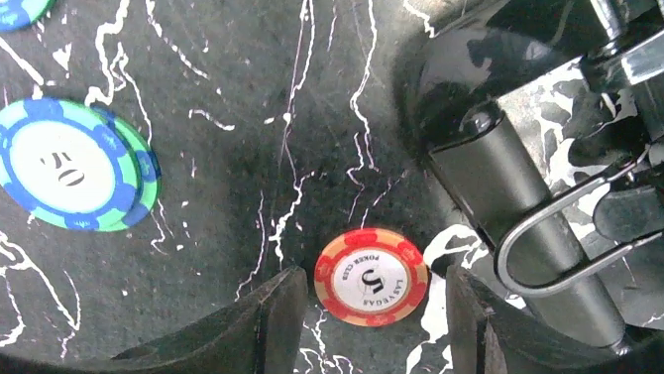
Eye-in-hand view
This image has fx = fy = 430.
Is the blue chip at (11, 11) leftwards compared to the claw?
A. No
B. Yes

B

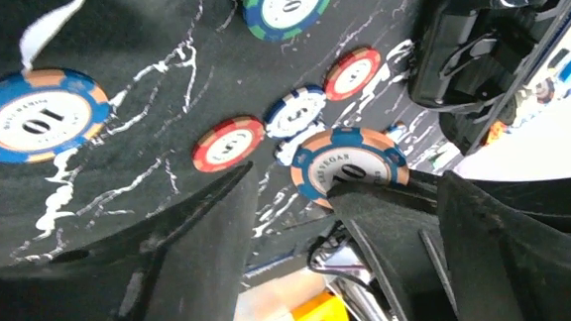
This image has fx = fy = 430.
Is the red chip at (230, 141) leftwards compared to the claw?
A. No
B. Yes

B

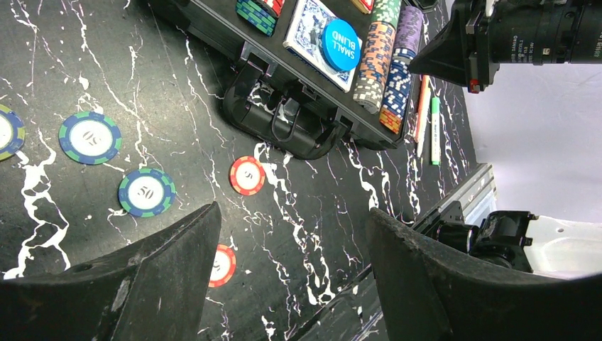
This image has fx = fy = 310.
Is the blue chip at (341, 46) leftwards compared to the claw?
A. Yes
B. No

B

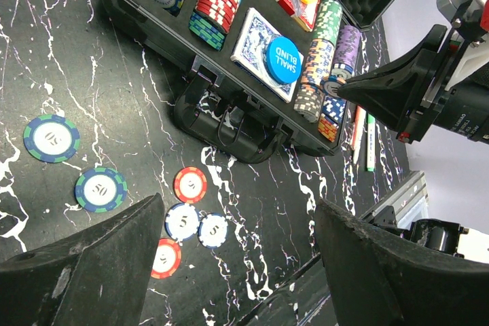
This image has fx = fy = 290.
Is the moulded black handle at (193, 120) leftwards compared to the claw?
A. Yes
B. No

A

